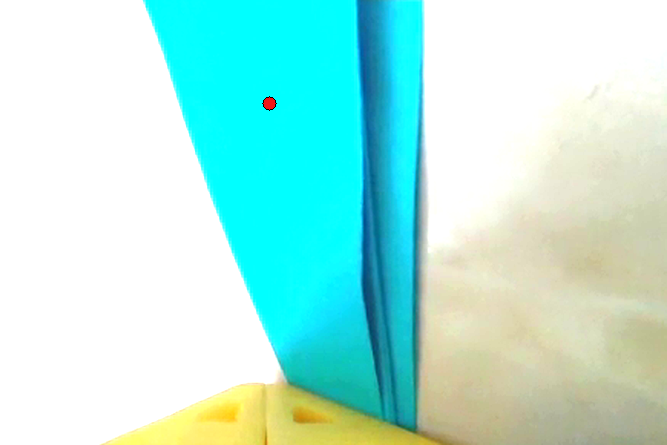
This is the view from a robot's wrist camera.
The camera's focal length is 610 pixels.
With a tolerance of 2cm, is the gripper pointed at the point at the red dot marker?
Nope.
